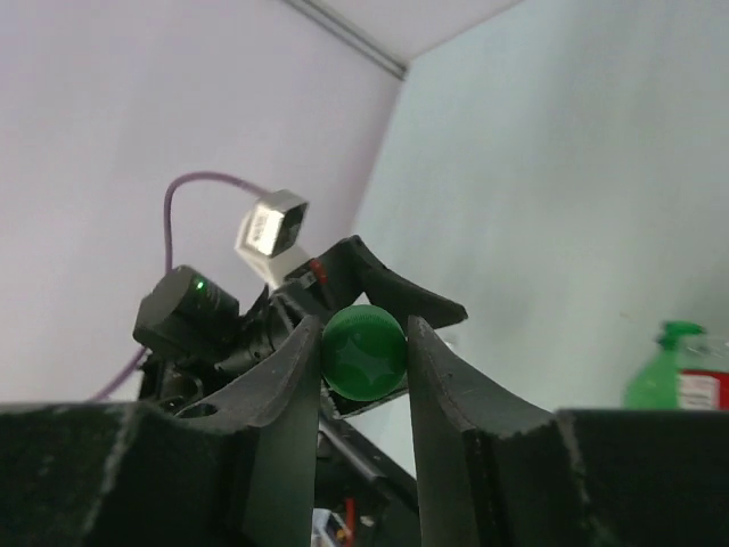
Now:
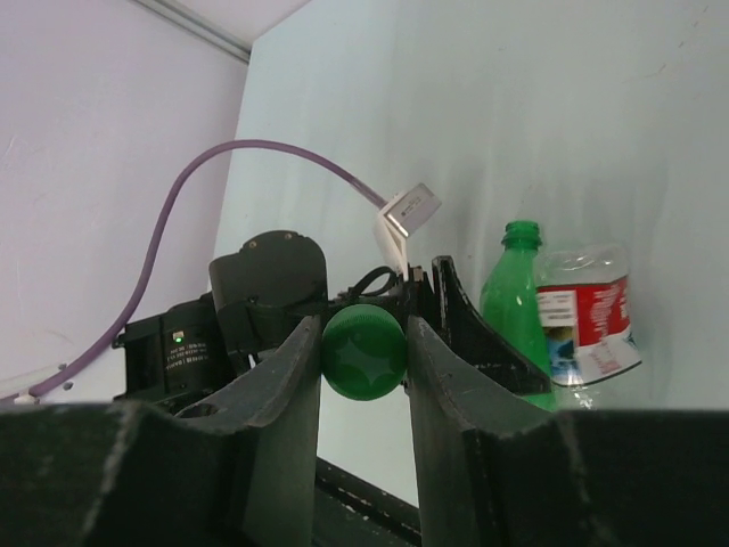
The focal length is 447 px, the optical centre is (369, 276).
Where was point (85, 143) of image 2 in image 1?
[250, 144]
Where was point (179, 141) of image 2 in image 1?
[327, 150]
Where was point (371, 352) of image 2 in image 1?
moved
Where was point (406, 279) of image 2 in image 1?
moved
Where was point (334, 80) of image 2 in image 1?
[490, 106]
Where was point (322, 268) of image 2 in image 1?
moved
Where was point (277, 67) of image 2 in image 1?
[431, 88]
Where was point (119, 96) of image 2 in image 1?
[283, 104]
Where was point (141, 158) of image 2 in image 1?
[293, 163]
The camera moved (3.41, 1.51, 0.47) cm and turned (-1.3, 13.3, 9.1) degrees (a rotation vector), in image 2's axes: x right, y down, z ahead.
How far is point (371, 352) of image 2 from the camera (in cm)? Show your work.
Same point in image 1: it moved, so can't triangulate
Depth ≈ 14.4 cm
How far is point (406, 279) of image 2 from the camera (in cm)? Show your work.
Same point in image 1: it moved, so can't triangulate
Depth ≈ 31.5 cm
